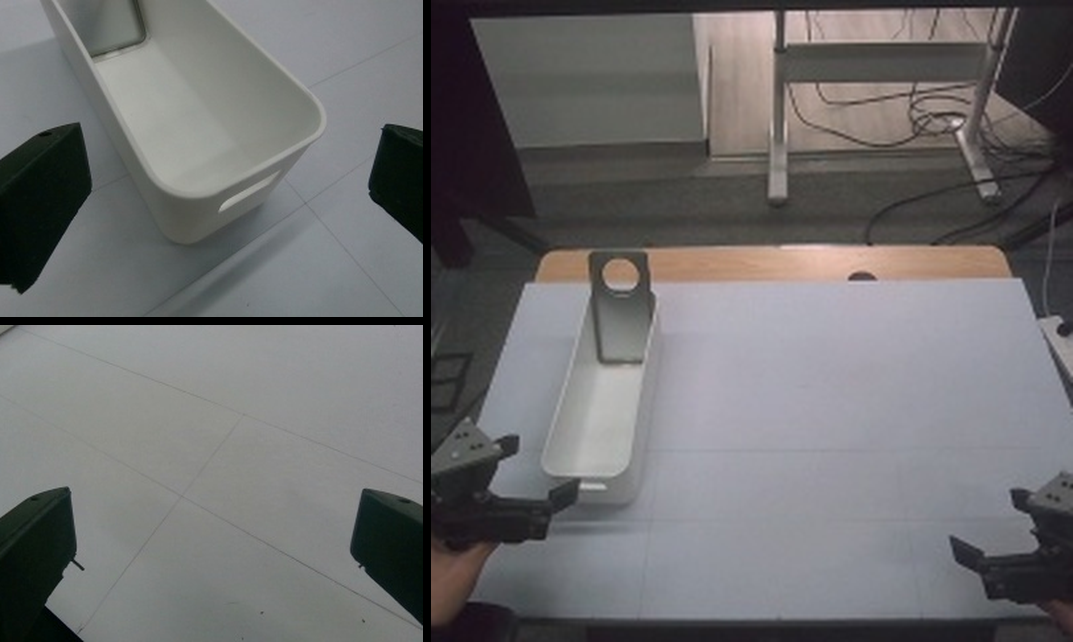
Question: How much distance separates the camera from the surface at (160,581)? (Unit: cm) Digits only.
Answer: 18.0

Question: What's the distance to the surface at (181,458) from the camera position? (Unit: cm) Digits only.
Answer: 22.7

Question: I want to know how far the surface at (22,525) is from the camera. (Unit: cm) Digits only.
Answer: 6.5

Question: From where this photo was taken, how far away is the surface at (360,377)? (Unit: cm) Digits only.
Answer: 26.6

